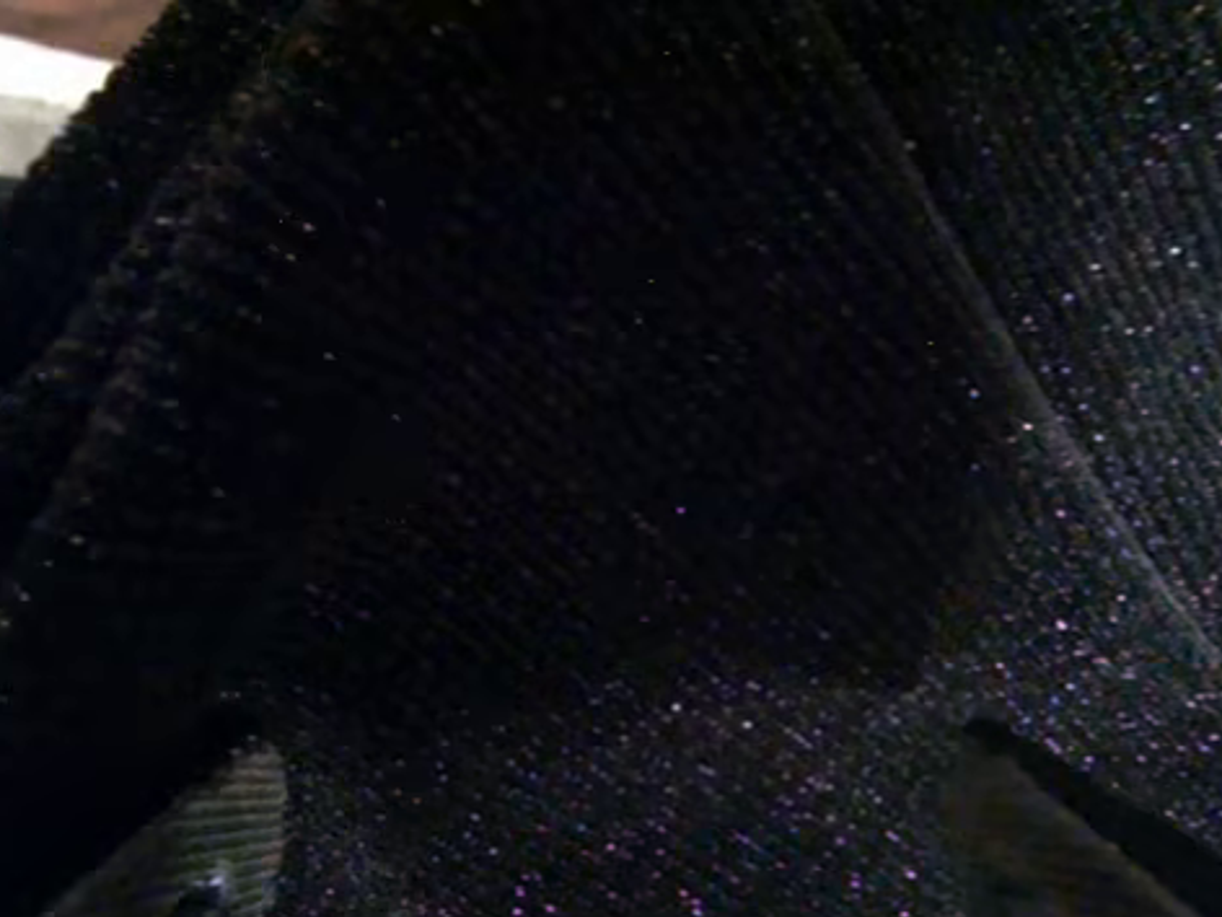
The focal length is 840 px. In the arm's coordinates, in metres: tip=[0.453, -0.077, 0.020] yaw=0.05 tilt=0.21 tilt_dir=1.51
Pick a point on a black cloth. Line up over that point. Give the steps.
Black cloth: pixel (728, 496)
Going straight down, the gripper lands at: (591, 715)
Gap right in the picture ≈ 0.015 m
Gap up in the picture ≈ 0.028 m
Picture right, in the arm's axes = (cos(yaw), sin(yaw)) = (cos(0.05), sin(0.05)) = (0.999, 0.050)
Picture up, in the arm's axes = (-sin(yaw), cos(yaw)) = (-0.050, 0.999)
Move = gap right × picture right + gap up × picture up = 0.015 × (0.999, 0.050) + 0.028 × (-0.050, 0.999) = (0.014, 0.029) m
Goal = tip + move = (0.453, -0.077) + (0.014, 0.029) = (0.467, -0.048) m
Length of the move = √(0.014² + 0.029²) = 0.032 m
Lined up already (within 0.02 m)? 0.032 ≥ 0.02, so no
